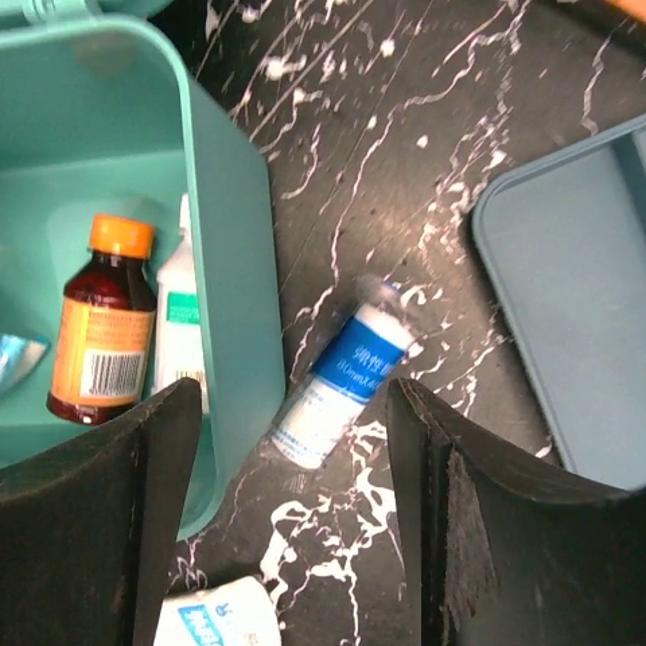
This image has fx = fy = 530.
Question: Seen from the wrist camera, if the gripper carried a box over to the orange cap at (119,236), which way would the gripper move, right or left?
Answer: left

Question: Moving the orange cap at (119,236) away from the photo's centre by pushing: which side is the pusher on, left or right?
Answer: right

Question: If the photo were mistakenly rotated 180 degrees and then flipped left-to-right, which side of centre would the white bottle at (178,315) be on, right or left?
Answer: left

